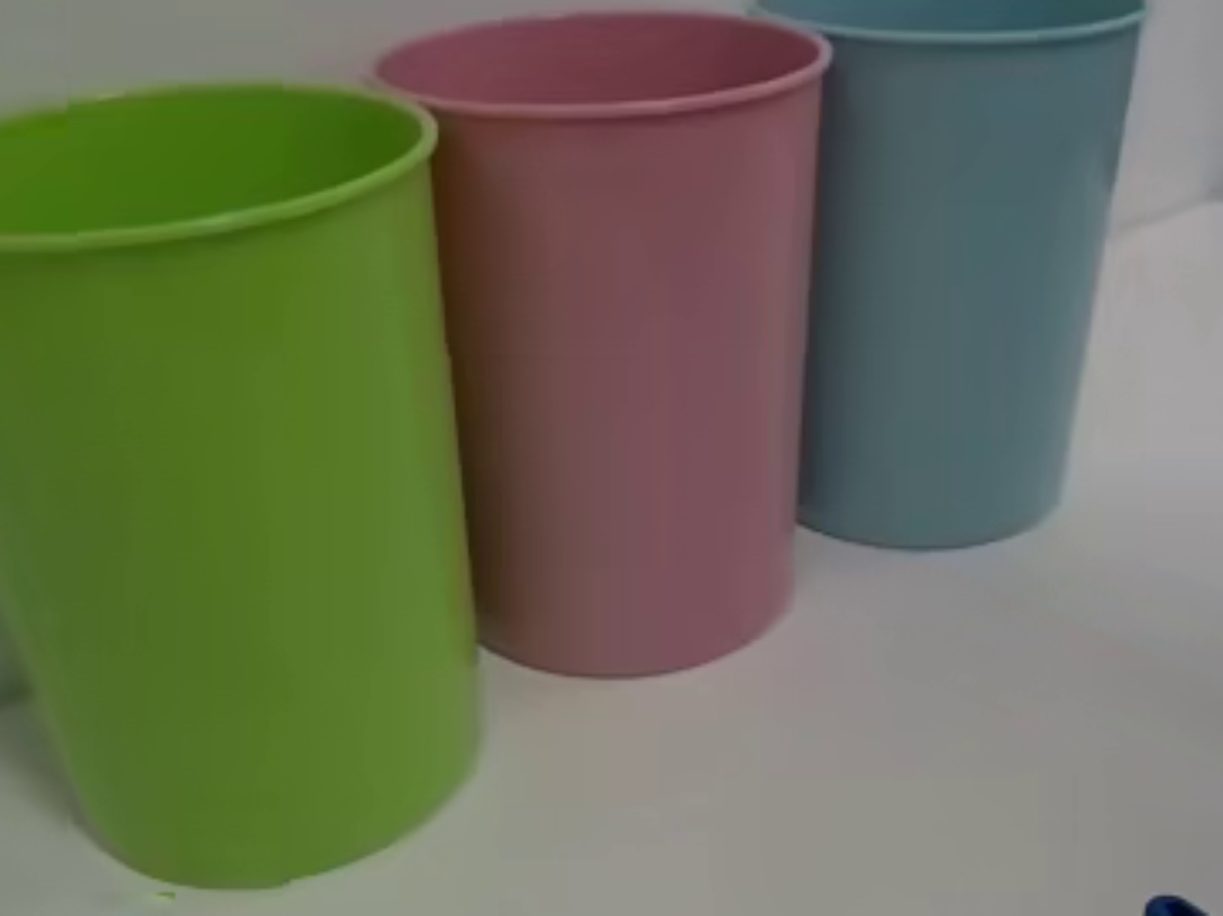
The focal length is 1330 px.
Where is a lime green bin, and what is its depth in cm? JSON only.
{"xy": [203, 422], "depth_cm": 34.5}
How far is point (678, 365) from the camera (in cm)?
45.4
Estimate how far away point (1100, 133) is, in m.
0.512
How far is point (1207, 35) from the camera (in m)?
0.880
